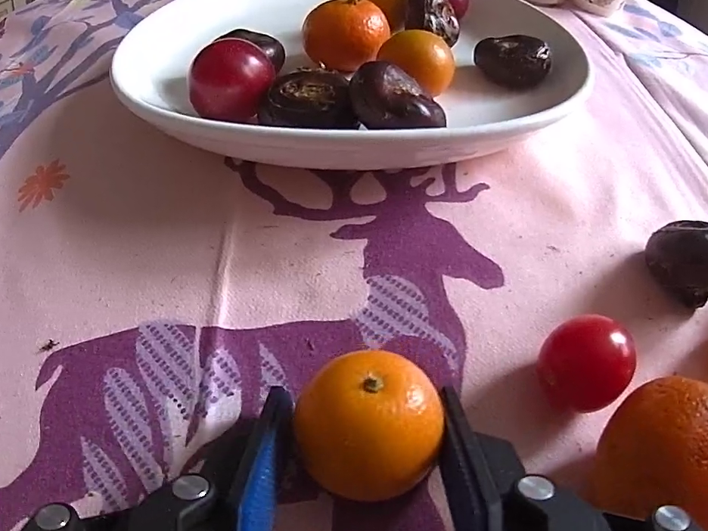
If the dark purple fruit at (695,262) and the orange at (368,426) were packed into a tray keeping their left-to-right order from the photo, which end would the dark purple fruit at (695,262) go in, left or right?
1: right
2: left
1: right
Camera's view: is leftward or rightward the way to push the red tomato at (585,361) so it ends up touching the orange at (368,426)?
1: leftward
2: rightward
1: leftward
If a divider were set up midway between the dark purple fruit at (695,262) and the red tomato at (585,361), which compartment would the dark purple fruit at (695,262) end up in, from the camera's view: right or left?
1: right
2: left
1: right
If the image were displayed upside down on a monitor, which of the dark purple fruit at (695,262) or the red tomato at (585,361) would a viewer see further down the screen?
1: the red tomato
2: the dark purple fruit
2: the dark purple fruit
